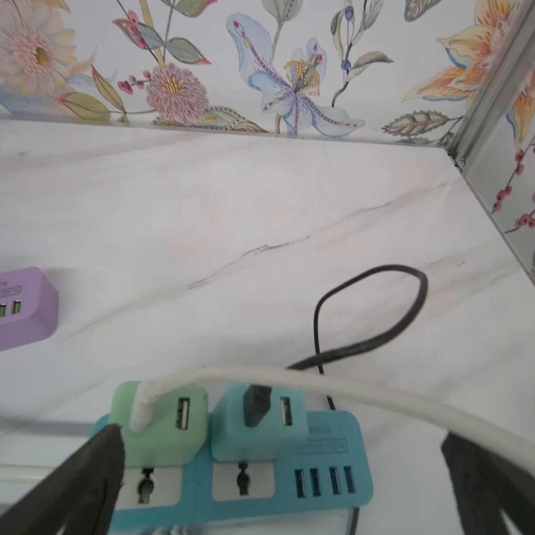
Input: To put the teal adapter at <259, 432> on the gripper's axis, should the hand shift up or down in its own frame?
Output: down
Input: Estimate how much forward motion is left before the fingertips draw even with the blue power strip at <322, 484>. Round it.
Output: 0.04 meters
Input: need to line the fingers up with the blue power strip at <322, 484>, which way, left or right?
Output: right
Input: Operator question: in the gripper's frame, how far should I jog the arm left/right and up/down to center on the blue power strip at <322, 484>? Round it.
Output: 0.02 meters right, 0.09 meters down
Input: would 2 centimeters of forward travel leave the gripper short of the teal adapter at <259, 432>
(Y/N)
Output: Y
